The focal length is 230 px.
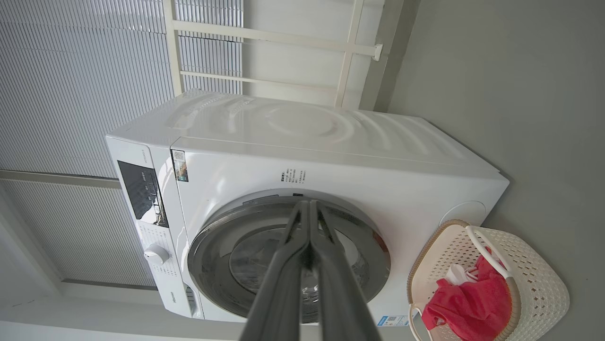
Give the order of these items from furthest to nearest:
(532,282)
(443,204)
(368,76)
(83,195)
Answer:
(83,195) > (368,76) > (443,204) > (532,282)

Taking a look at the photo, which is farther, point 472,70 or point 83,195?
point 83,195

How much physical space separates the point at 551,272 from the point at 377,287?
32.3 cm

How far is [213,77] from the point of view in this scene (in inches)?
48.16

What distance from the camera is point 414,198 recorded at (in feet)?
1.568

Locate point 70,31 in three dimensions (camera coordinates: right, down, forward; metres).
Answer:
(-1.173, -0.806, 1.099)

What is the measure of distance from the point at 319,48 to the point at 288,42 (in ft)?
0.548

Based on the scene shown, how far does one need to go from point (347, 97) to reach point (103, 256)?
2179 mm

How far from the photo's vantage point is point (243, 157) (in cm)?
42.8

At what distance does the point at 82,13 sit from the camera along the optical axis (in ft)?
3.502

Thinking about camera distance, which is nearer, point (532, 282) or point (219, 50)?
point (532, 282)

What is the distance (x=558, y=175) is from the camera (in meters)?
0.392

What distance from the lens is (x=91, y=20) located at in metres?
1.082

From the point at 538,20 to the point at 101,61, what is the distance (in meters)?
1.730

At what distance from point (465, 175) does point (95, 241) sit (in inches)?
91.95

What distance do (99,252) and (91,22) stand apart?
1.596 metres

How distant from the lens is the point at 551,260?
1.289ft

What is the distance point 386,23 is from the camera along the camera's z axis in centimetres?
100.5

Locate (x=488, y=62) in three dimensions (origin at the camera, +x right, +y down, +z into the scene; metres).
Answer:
(0.471, -0.324, 0.565)

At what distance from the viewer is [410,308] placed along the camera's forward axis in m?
0.594

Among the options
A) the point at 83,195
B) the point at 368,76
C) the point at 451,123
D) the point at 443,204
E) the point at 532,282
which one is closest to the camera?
the point at 532,282

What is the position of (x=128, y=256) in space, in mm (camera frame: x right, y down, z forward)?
(-1365, 519, 1799)

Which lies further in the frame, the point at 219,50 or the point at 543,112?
the point at 219,50
